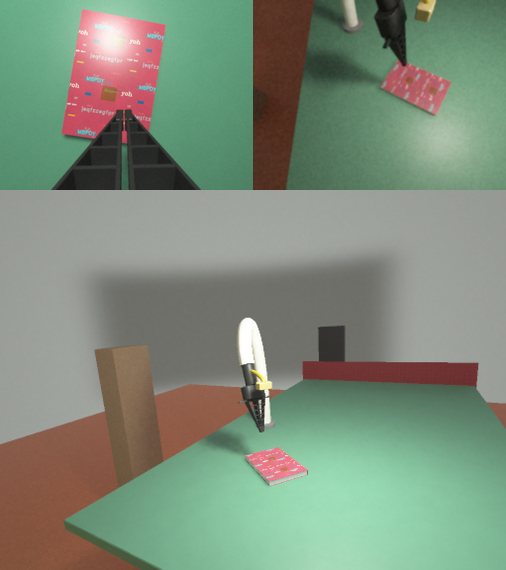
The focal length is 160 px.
distance from camera to the book near (x=112, y=72)? I need it in cm. Digits only.
24.7
Give an estimate of the distance between the book near (x=112, y=72) and the spot at (x=58, y=11). I need it in cm. Digits only.
13.9
depth of the spot at (x=125, y=61)
I need it in cm. Digits only.
24.8
is the spot at (x=84, y=23) further away than 53 centimeters from cam
Answer yes or no.
no
What's the spatial distance between the spot at (x=125, y=61) and the spot at (x=147, y=99)? I need it in cm. Digits only.
7.0
Is the spot at (x=58, y=11) more distant from the camera than 40 centimeters? Answer yes or no.
no
